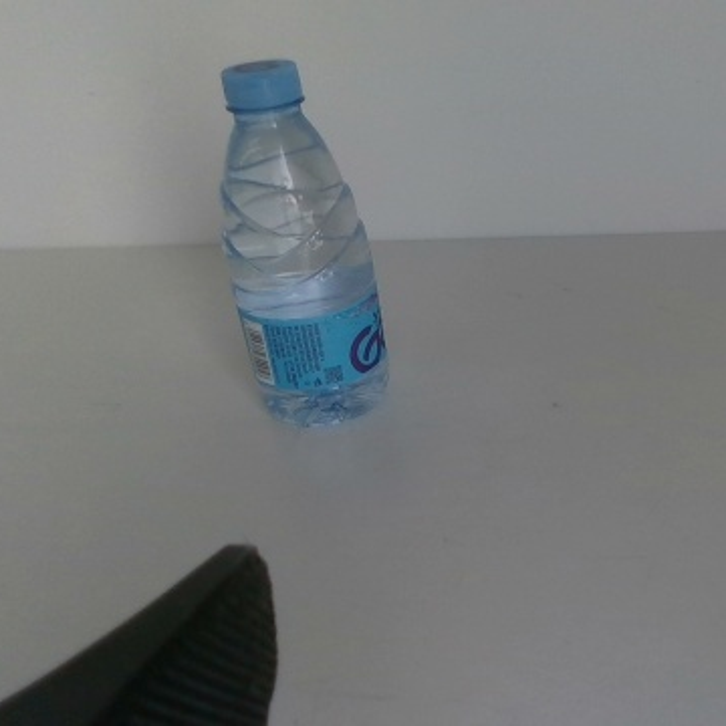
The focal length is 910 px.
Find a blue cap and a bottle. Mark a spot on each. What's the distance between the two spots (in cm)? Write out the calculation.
Blue cap: pixel (263, 81), depth ≈ 36.3 cm
Bottle: pixel (297, 253), depth ≈ 38.5 cm
Gap across the image ≈ 6.6 cm
Depth gap = 38.5 - 36.3 = 2.2 cm
Total distance = √(gap across the image² + depth gap²) = √(6.6² + 2.2²) = 7.0 cm
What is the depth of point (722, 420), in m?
0.425
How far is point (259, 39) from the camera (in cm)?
58.8
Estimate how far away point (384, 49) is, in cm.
58.6
